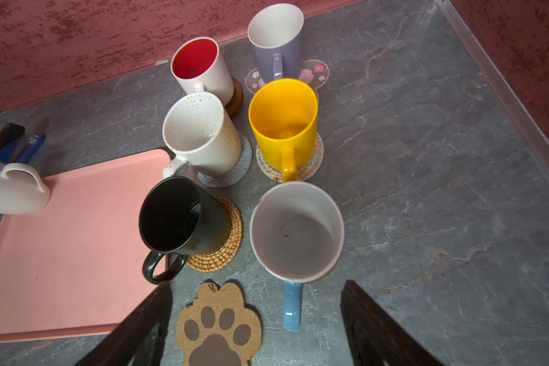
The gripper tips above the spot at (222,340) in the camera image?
Yes
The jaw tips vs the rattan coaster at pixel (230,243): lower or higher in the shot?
Lower
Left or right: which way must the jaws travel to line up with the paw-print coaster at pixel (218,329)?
Left
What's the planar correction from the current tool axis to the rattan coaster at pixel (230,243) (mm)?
Left 31 millimeters and down 129 millimeters
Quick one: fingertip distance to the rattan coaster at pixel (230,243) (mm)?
Roughly 214 millimeters
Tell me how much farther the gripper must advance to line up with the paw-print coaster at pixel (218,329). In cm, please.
Roughly 9.4 centimeters
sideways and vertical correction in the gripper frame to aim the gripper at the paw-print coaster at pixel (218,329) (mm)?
Left 44 millimeters and down 197 millimeters
